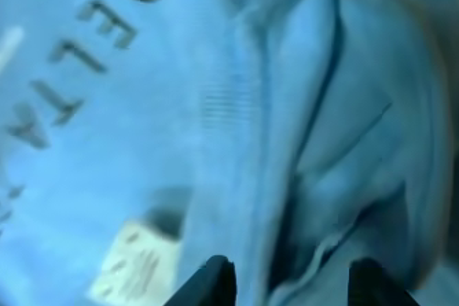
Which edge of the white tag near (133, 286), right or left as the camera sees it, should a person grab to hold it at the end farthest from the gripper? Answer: left
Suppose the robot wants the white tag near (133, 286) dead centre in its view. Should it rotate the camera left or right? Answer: left
